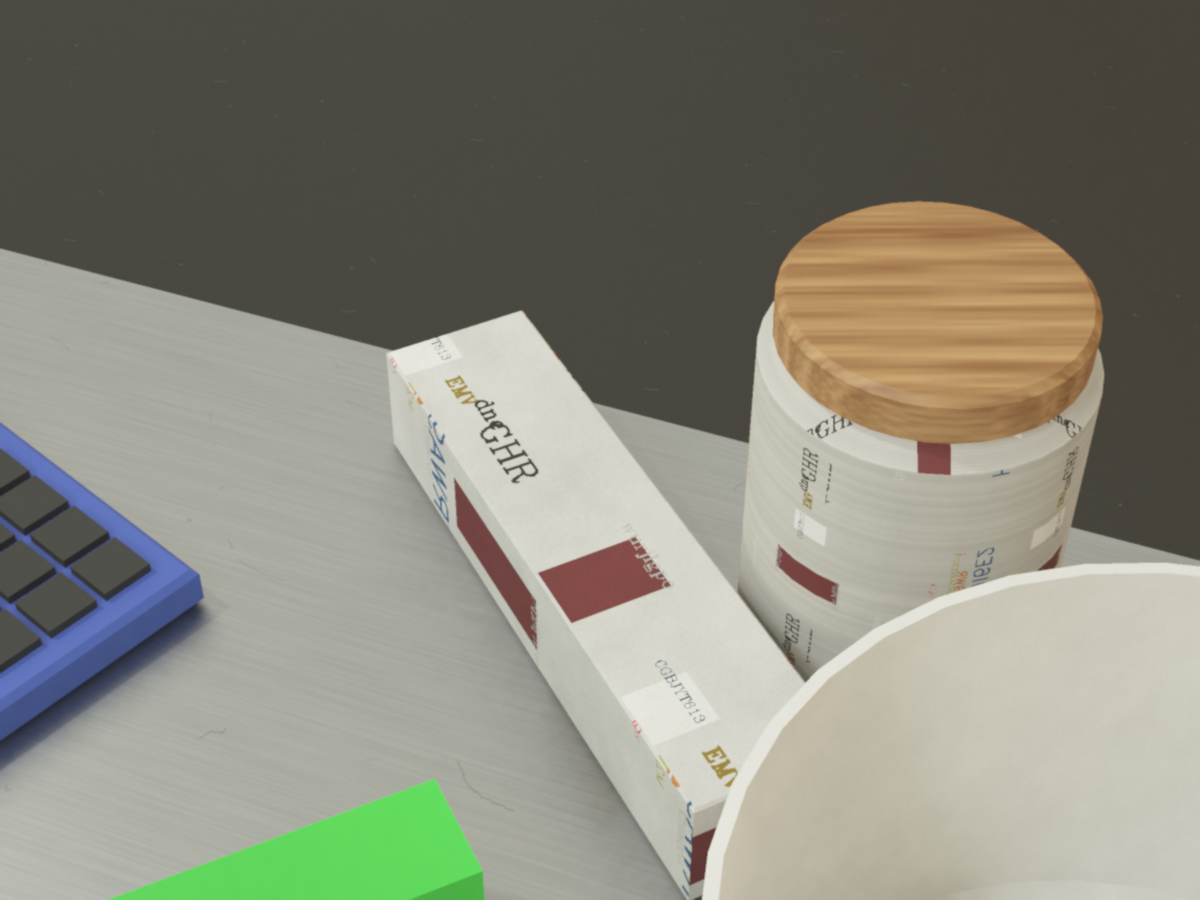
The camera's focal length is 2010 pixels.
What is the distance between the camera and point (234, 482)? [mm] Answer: The estimated depth of point (234, 482) from the camera is 623 millimeters.
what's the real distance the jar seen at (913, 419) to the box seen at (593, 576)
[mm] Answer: The Euclidean distance from the jar seen at (913, 419) to the box seen at (593, 576) measures 111 millimeters.
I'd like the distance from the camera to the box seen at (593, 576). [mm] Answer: The camera sees the box seen at (593, 576) at a depth of 542 millimeters.
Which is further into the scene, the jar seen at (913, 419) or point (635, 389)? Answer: Of the jar seen at (913, 419) and point (635, 389), the one with the larger depth is point (635, 389).
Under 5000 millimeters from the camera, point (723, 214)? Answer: Yes.
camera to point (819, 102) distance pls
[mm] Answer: Point (819, 102) sits 2365 millimeters from the camera.
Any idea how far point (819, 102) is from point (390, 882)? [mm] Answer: The straight-line distance between point (819, 102) and point (390, 882) is 1988 millimeters.
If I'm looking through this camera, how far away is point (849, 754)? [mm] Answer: Seen from the camera, point (849, 754) lies at a depth of 444 millimeters.
